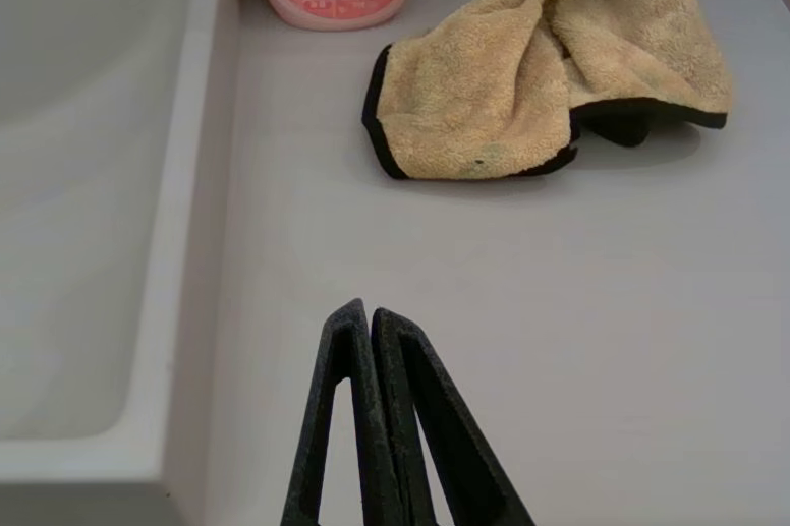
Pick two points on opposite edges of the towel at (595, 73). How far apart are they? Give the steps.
True size ≈ 18.1 cm
Opposite edges: (366, 93), (724, 62)
Size in the image = √((724 − 366)² + (93 − 62)²) = 359 px
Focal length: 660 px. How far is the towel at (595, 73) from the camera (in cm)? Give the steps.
Distance = focal length × true size / size in the image = 660 × 18.1 / 359 = 33.3 cm
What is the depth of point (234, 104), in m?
0.367
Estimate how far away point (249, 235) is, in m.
0.321
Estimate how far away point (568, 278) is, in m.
0.300
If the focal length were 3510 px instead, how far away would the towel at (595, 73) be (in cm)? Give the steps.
Distance = focal length × true size / size in the image = 3510 × 18.1 / 359 = 177.0 cm
